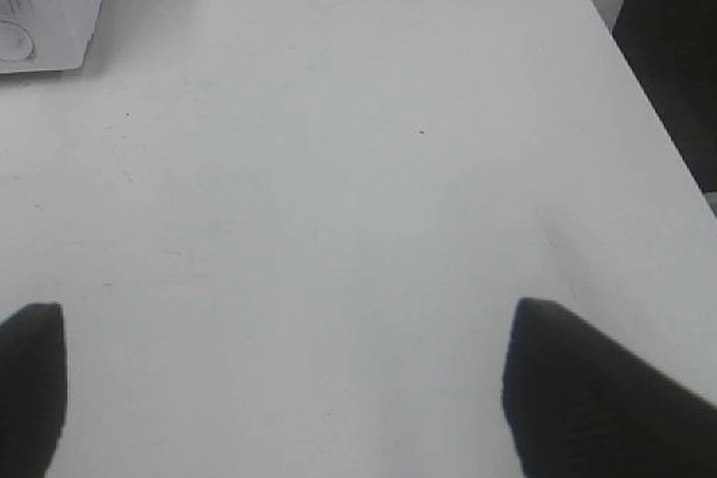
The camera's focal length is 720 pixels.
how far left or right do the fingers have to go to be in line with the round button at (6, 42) 18.7 cm to the left
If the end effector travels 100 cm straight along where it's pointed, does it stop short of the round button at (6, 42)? No
